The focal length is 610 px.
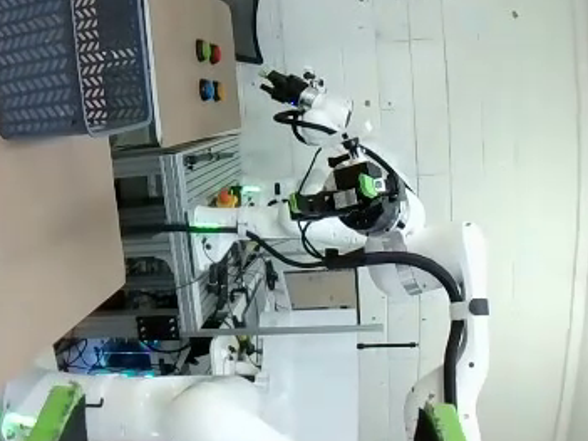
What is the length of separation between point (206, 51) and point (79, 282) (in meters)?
1.434

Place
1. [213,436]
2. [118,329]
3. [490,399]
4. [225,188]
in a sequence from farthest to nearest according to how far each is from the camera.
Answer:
[490,399], [225,188], [118,329], [213,436]

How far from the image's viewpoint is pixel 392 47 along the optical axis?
274.5 cm

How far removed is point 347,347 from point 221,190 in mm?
752

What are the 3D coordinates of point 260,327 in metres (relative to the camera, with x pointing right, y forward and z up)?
(-0.110, 2.022, -0.360)

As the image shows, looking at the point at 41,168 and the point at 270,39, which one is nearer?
the point at 41,168

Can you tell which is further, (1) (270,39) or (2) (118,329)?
(1) (270,39)

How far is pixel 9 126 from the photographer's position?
67.7 centimetres

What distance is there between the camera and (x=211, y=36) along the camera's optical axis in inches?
88.91

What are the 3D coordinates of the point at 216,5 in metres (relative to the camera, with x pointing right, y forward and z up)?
(-0.296, 2.354, 0.873)

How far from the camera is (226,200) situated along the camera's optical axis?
2223mm

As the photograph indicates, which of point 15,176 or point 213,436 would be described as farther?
point 213,436

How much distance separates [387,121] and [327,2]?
2.046 ft

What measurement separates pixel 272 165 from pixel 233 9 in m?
0.738

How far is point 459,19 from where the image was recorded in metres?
2.682

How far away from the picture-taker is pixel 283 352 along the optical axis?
205.0cm

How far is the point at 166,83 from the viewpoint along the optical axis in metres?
1.767

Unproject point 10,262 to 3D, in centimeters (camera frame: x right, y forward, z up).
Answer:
(-35.2, 70.0, -5.0)

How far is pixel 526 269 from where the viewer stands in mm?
2889

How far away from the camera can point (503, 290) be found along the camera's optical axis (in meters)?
2.926

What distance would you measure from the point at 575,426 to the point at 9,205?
316.4 centimetres

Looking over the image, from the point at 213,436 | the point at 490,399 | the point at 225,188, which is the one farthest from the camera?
the point at 490,399

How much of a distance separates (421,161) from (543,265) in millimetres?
815
